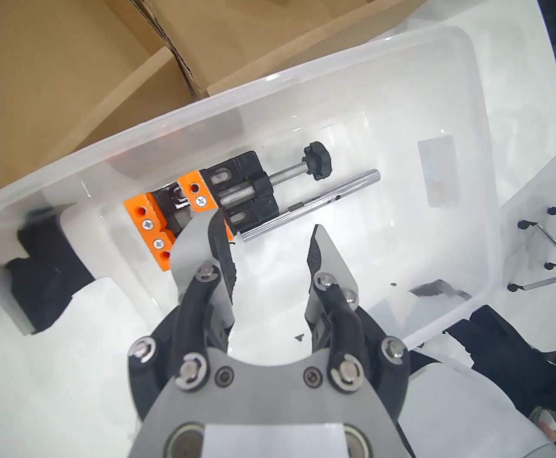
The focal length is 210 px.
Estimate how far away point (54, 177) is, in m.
0.090
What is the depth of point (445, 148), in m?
0.155
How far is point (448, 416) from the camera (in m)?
0.305
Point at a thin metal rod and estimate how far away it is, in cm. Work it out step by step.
Pixel: (312, 201)
Edges: (242, 236), (379, 173)
Span in the image = sqrt((379 - 242)**2 + (236 - 173)**2) = 151 px
Physical span ~ 15.4 cm
Depth = focal length * physical span / span in the image = 210 * 15.4 / 151 = 21.4 cm
